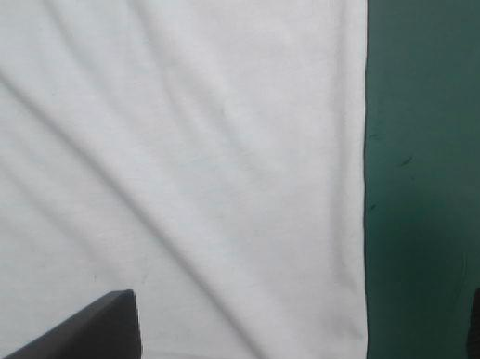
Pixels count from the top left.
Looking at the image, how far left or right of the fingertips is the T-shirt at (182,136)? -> Left by 71 mm.
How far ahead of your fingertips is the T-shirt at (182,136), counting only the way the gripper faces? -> About 172 mm.
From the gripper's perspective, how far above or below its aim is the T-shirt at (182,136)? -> Up by 11 mm.
